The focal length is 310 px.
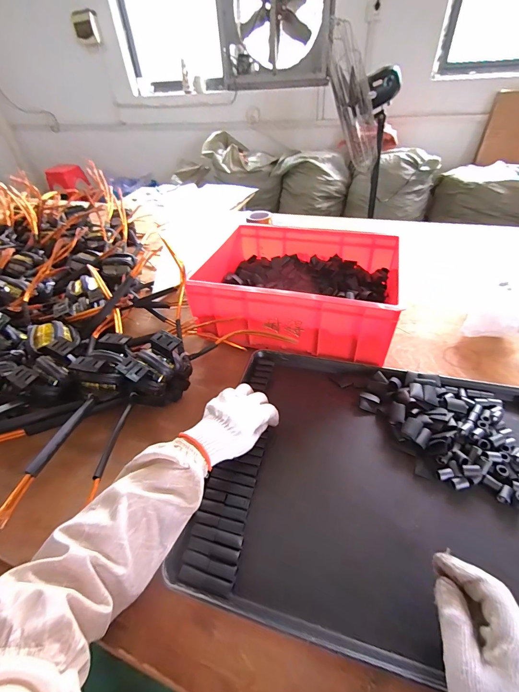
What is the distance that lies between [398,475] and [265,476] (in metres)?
0.190

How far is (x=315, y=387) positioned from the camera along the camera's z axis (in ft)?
1.876

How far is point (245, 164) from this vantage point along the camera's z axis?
225.4 cm

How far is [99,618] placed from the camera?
0.285 metres

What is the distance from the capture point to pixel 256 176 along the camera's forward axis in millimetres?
2284

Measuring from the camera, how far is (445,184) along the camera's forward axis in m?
2.050

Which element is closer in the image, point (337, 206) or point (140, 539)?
point (140, 539)

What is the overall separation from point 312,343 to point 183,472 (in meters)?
0.336

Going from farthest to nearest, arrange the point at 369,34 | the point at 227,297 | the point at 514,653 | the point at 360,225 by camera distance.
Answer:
the point at 369,34
the point at 360,225
the point at 227,297
the point at 514,653

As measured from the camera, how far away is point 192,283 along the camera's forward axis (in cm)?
57.4

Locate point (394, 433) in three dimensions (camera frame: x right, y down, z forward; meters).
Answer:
(0.207, 0.134, 0.477)

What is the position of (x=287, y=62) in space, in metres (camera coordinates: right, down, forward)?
(0.193, -1.982, 2.174)

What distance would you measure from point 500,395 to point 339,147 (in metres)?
2.253

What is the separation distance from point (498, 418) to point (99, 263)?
34.63 inches

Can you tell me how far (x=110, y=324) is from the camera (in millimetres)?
648

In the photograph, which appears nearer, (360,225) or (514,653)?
(514,653)

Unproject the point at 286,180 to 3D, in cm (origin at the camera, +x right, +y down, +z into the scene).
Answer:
(19.7, -122.4, 229.5)

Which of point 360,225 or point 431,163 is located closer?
point 360,225

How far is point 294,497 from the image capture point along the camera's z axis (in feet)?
1.439

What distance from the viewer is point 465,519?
0.394 metres

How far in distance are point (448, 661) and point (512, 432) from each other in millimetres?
333

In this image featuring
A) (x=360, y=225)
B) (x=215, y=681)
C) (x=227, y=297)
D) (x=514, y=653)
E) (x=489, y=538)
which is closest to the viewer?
(x=514, y=653)

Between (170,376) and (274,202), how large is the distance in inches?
88.31
